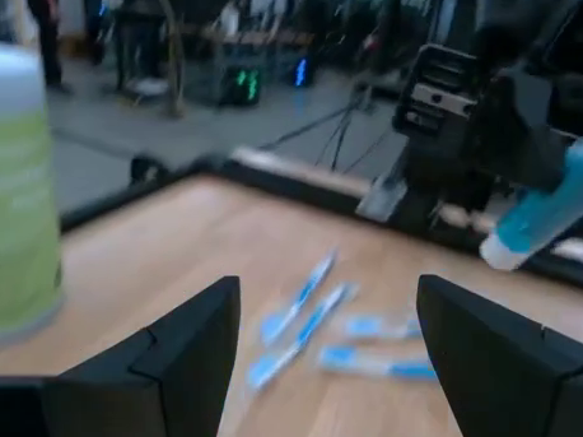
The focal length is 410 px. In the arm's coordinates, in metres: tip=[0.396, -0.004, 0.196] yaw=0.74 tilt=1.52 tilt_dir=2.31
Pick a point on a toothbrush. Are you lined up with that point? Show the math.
Toothbrush: pixel (273, 363)
Spot straight below the gripper: below the picture
Offset right in the picture ~ 0.007 m
Offset up in the picture ~ 0.182 m
Picture right, in the arm's axes = (cos(yaw), sin(yaw)) = (cos(0.74), sin(0.74)) = (0.738, 0.674)
Picture up, in the arm's axes = (-sin(yaw), cos(yaw)) = (-0.674, 0.738)
Move = offset right * picture right + offset up * picture up = 0.007 * (0.738, 0.674) + 0.182 * (-0.674, 0.738) = (-0.118, 0.139) m
New position = tip + move = (0.396, -0.004) + (-0.118, 0.139) = (0.278, 0.135) m
Distance to move = sqrt((-0.118)**2 + 0.139**2) = 0.182 m
Lined up (within 0.02 m)? 0.182 >= 0.02, so no
